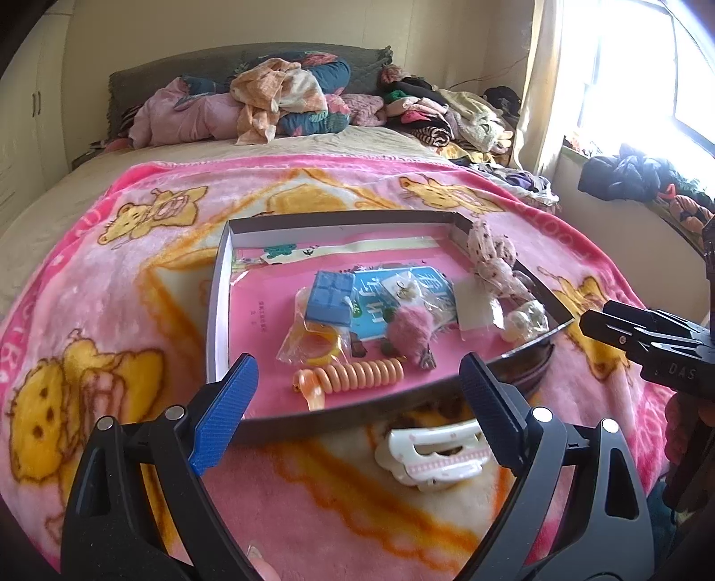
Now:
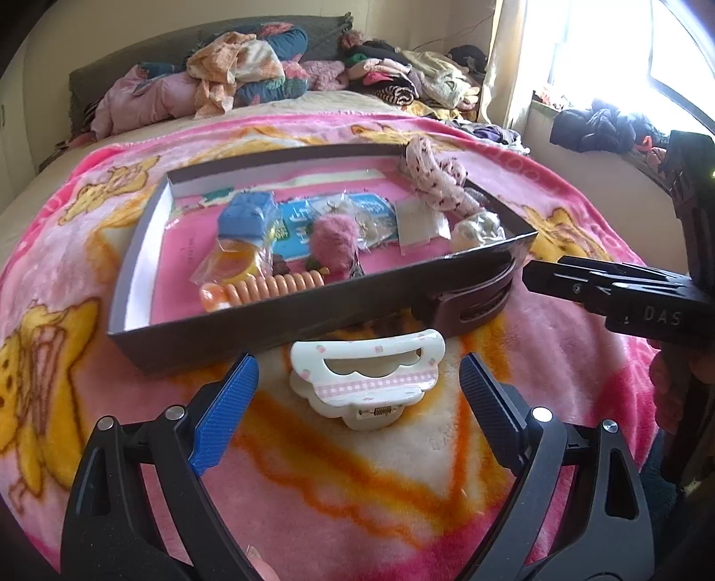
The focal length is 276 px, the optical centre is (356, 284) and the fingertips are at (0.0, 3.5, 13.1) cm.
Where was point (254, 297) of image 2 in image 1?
[344, 385]
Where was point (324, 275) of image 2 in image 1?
[403, 363]
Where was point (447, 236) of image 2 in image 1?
[501, 324]
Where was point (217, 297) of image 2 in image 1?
[312, 384]
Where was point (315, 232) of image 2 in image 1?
[396, 323]
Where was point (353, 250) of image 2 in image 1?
[427, 340]
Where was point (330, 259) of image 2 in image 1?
[407, 349]
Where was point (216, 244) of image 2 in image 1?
[299, 321]
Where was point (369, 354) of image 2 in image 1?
[446, 439]
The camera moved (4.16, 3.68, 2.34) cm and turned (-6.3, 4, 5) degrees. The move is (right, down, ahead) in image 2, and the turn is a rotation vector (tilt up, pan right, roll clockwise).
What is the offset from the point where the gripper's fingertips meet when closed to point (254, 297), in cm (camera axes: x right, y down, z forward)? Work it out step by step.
In image 1: (344, 385)
Lens distortion: small
With the camera's turn undone = (344, 385) rotated by (6.3, -4, -5) degrees = (333, 354)
Shift in x = 333 − 254 = 79 px
Pixels from centre = 333 − 356 = -23 px
Depth = (focal length × move right − pixels from centre × move ahead) / shift = (276 × 4.16 − (-23) × 2.34) / 79 = (1148.16 − (-53.82)) / 79 = 1201.98 / 79 = 15.2 cm
Right of the camera ≈ -5.9 cm
Down from the camera ≈ 0.8 cm
Offset = (right, down, depth) − fingertips = (-5.9, 0.8, 15.2) − (0.0, 3.5, 13.1) = (-5.9, -2.7, 2.1) cm
Is that point where the fingertips would close? no
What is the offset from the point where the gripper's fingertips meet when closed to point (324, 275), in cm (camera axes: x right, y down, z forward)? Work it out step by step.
In image 1: (403, 363)
Lens distortion: small
With the camera's turn undone = (403, 363) rotated by (6.3, -4, -5) degrees = (388, 327)
Shift in x = 388 − 324 = 64 px
Pixels from centre = 388 − 356 = 32 px
Depth = (focal length × move right − pixels from centre × move ahead) / shift = (276 × 4.16 − 32 × 2.34) / 64 = (1148.16 − 74.88) / 64 = 1073.28 / 64 = 16.8 cm
Right of the camera = (x − centre x) × depth / focal length = (324 − 356) × 16.8 / 276 = -1.9 cm
Down from the camera = (y − centre y) × depth / focal length = (275 − 284) × 16.8 / 276 = -0.5 cm
Offset = (right, down, depth) − fingertips = (-1.9, -0.5, 16.8) − (0.0, 3.5, 13.1) = (-1.9, -4.0, 3.7) cm
Is that point where the fingertips would close? no
